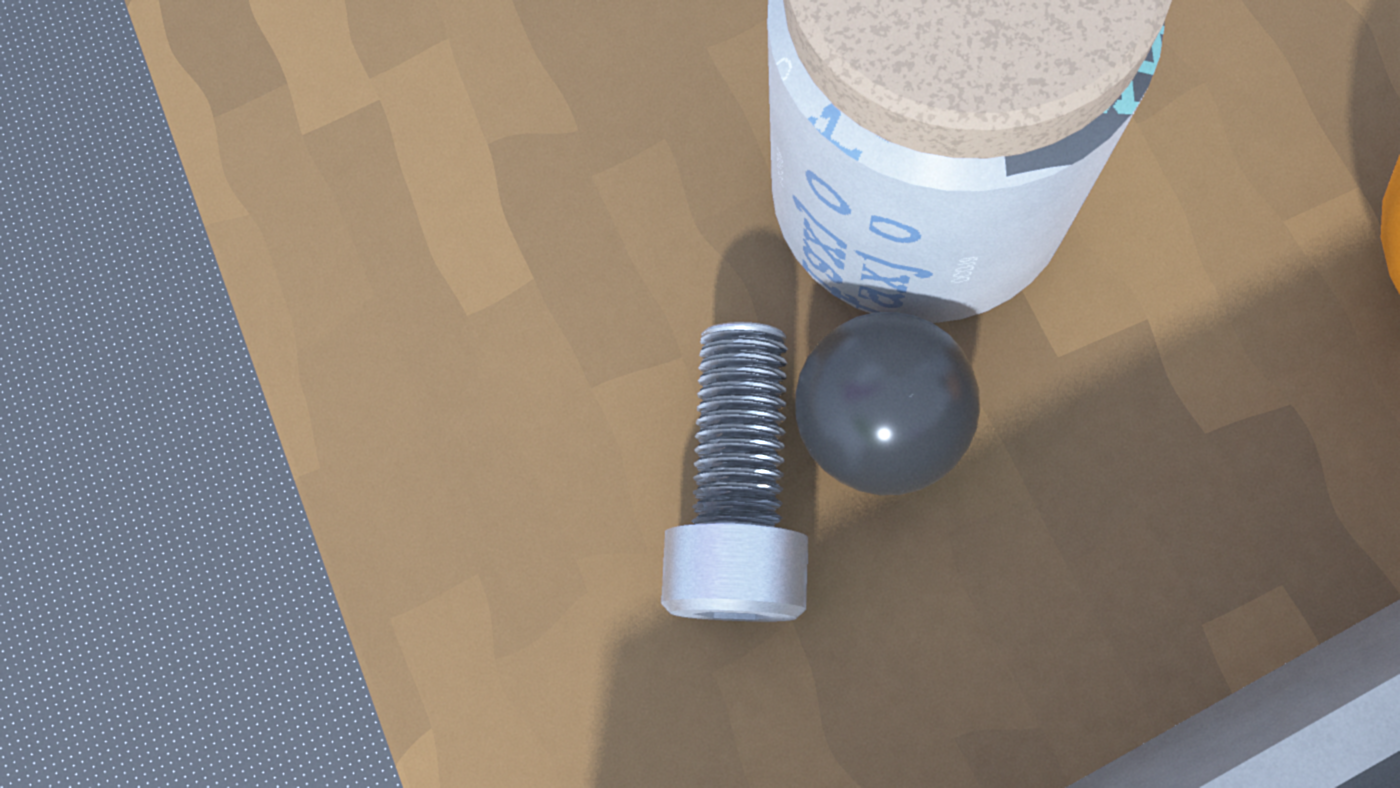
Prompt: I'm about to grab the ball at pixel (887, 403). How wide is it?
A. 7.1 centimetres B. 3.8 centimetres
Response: B

